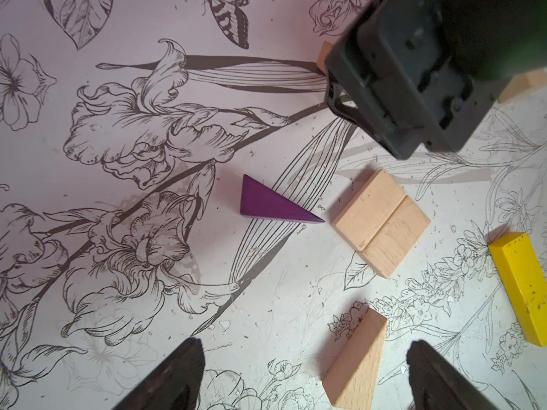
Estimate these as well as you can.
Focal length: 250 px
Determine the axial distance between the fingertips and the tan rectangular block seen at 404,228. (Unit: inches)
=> Approximately 4.5 in.
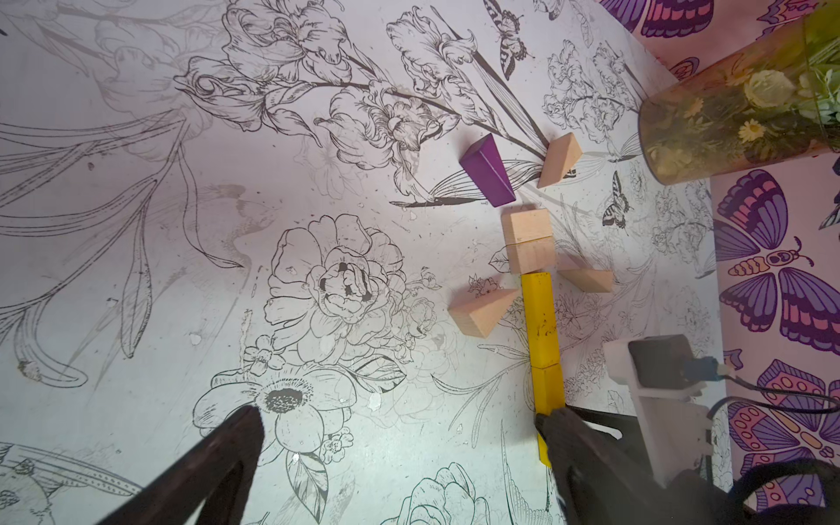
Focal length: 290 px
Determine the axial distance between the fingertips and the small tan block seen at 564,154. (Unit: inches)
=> Approximately 11.1 in.
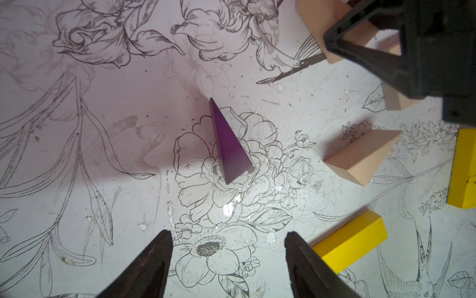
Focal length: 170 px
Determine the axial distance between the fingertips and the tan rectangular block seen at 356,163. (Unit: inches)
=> Approximately 2.6 in.
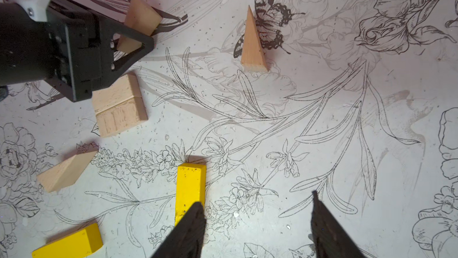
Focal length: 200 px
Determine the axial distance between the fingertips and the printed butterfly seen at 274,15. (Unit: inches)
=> Approximately 7.4 in.
